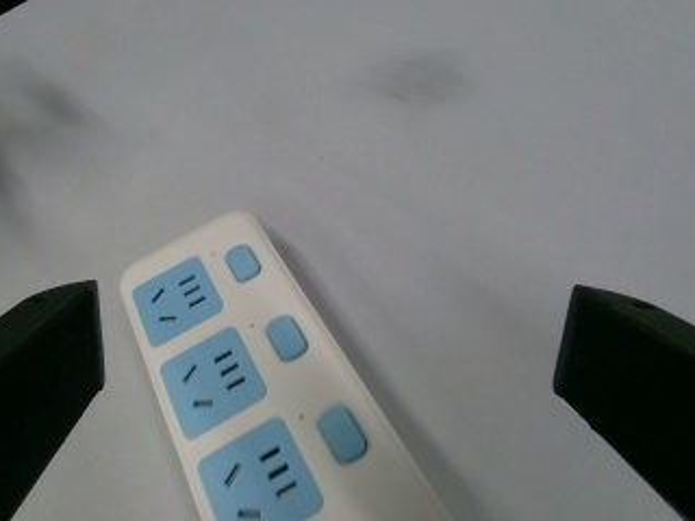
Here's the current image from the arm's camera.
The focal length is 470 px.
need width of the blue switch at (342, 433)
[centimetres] Something like 1.2 cm.
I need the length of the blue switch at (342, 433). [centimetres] Around 1.8 cm long.
